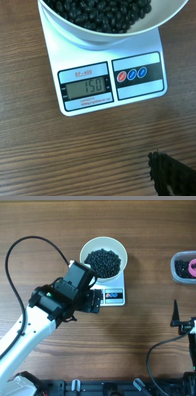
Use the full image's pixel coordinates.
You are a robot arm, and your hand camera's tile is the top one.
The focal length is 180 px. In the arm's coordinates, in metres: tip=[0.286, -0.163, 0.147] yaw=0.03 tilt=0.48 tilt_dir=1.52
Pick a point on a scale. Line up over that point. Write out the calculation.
Scale: pixel (138, 87)
Going straight down, the gripper lands at: (67, 125)
Gap right in the picture ≈ 0.095 m
Gap up in the picture ≈ 0.053 m
Picture right, in the arm's axes = (cos(yaw), sin(yaw)) = (cos(0.03), sin(0.03)) = (1.000, 0.030)
Picture up, in the arm's axes = (-sin(yaw), cos(yaw)) = (-0.030, 1.000)
Move = gap right × picture right + gap up × picture up = 0.095 × (1.000, 0.030) + 0.053 × (-0.030, 1.000) = (0.093, 0.056) m
Goal = tip + move = (0.286, -0.163) + (0.093, 0.056) = (0.379, -0.107) m
Distance to move = √(0.093² + 0.056²) = 0.109 m
Lined up before moving (within 0.02 m)? 0.109 ≥ 0.02, so no
